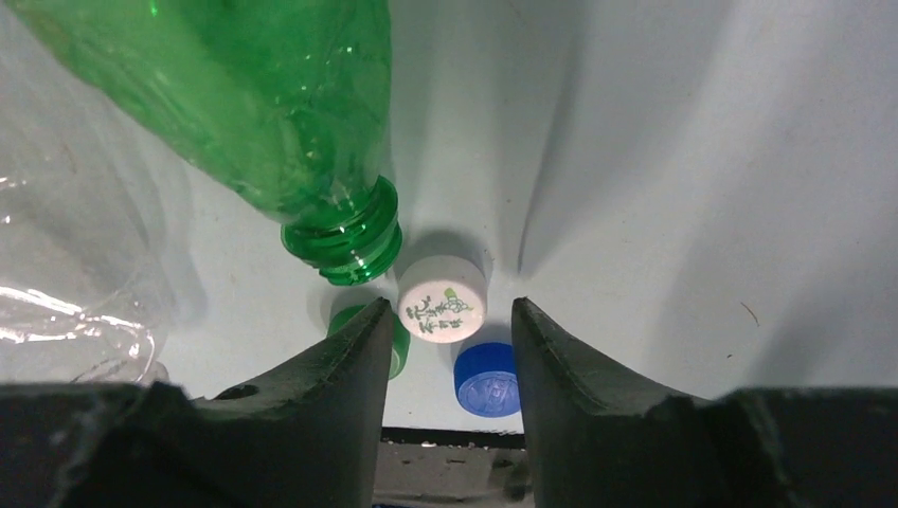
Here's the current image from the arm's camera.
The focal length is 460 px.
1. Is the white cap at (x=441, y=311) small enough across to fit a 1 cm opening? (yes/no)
no
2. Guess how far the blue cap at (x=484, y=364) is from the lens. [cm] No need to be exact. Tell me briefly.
About 17 cm from the camera.
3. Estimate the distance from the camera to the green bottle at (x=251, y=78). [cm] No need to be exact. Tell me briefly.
Roughly 8 cm from the viewpoint.
